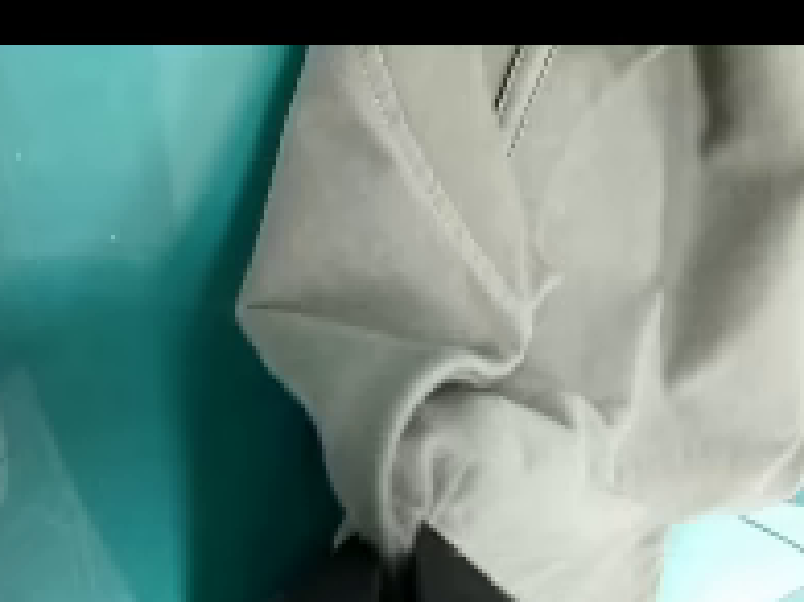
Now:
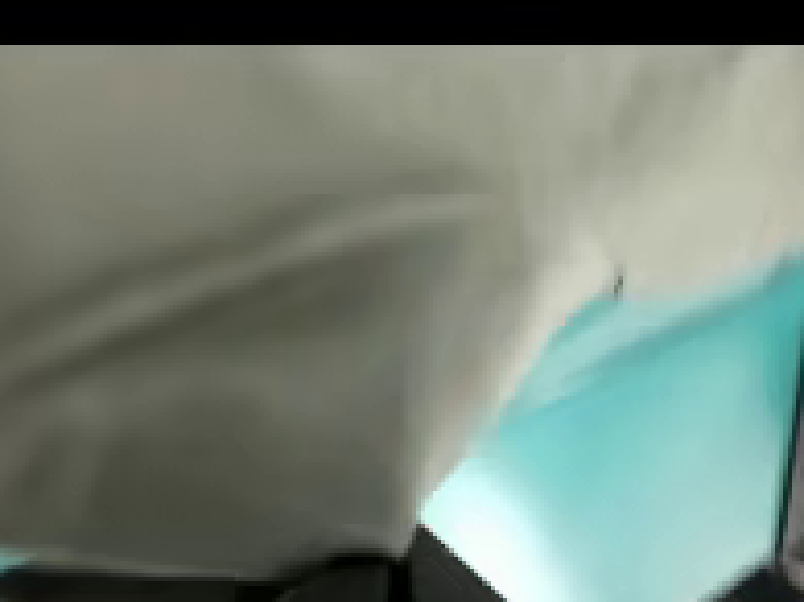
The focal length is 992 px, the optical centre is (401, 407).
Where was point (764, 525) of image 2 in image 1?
out of view
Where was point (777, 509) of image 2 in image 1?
out of view
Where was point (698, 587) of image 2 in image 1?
out of view
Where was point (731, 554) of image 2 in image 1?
out of view
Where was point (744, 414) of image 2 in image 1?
out of view
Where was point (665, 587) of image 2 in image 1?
out of view
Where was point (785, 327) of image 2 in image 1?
out of view
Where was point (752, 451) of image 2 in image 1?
out of view
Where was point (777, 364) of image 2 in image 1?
out of view
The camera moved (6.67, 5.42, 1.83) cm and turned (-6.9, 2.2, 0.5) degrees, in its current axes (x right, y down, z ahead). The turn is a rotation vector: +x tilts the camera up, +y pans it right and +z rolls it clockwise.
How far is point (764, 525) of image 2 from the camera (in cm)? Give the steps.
In image 1: out of view, so can't triangulate
Depth ≈ 59.0 cm
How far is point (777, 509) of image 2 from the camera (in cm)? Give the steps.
In image 1: out of view, so can't triangulate
Depth ≈ 59.3 cm
